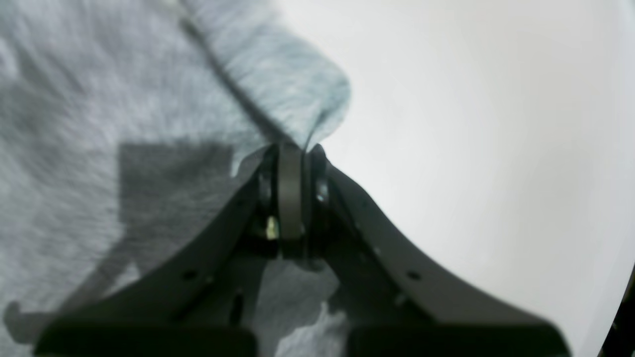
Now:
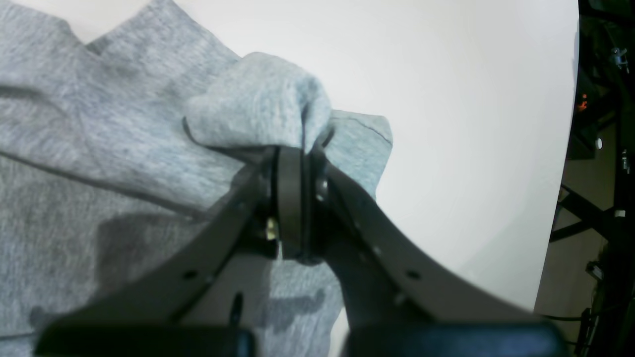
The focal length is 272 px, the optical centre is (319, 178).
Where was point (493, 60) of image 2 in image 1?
[560, 208]
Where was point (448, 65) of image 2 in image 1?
[496, 228]
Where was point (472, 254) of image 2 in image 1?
out of view
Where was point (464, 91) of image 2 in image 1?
[512, 259]
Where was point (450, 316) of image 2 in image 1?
on the gripper
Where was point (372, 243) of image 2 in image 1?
on the gripper
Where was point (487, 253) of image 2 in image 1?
out of view
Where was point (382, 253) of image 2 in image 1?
on the gripper
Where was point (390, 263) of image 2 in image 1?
on the gripper
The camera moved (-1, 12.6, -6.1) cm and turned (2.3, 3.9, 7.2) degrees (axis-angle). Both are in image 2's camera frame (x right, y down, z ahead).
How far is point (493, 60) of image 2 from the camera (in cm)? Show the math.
Same point in image 1: (560, 208)
Lens distortion: small
With the camera's turn undone = (560, 208) rotated by (-2.3, -3.9, -7.2) degrees = (532, 189)
Disparity in y = 189 − 60 = 129 px
Pixels from centre = 189 − 178 = 11 px
Depth = (focal length × move down − pixels from centre × move ahead) ÷ disparity = (272 × 12.6 − 11 × (-6.1)) ÷ 129 = (3427.2 − (-67.1)) ÷ 129 = 3494.3 ÷ 129 = 27.1 cm
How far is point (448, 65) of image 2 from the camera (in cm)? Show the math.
Same point in image 1: (496, 228)
Lens distortion: small
With the camera's turn undone = (496, 228) rotated by (-2.3, -3.9, -7.2) degrees = (477, 216)
Disparity in y = 216 − 65 = 151 px
Pixels from centre = 216 − 178 = 38 px
Depth = (focal length × move down − pixels from centre × move ahead) ÷ disparity = (272 × 12.6 − 38 × (-6.1)) ÷ 151 = (3427.2 − (-231.8)) ÷ 151 = 3659 ÷ 151 = 24.2 cm
